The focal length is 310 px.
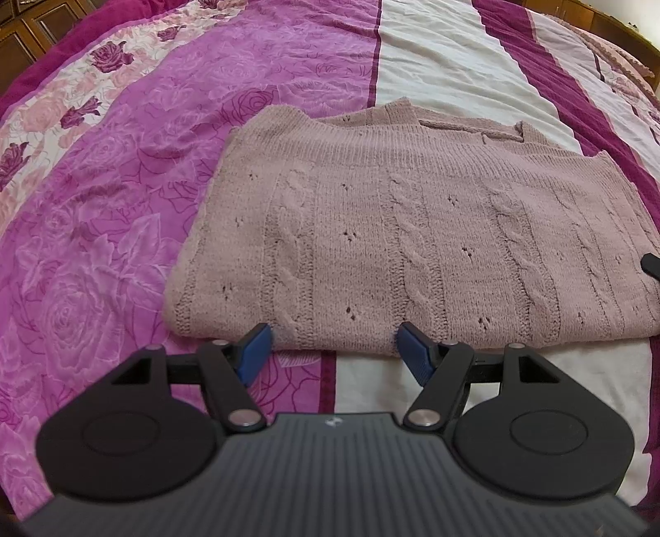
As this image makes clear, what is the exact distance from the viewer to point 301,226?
198 mm

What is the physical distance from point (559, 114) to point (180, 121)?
0.54 metres

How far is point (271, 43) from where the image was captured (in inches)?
18.47

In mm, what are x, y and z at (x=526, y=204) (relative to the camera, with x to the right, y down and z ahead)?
(158, -41, 215)

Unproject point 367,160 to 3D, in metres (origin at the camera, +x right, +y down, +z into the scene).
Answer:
(0.028, -0.078, 0.249)

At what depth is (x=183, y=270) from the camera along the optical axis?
6.77 inches

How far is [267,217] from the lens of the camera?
0.20 metres

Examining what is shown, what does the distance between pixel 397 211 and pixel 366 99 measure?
0.638 feet

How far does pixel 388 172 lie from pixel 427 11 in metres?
0.69

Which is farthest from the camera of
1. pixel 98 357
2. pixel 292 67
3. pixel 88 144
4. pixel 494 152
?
pixel 292 67

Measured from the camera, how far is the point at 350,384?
0.16m

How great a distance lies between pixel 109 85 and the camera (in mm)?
411

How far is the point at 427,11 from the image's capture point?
58.5cm

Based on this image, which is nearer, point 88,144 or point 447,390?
point 447,390

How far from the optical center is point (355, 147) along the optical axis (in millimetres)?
261

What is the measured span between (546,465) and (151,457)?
76mm

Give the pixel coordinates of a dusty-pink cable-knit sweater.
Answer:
(413, 231)

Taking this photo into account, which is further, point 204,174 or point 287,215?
point 204,174

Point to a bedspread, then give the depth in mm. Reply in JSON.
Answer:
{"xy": [124, 207], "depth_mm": 236}
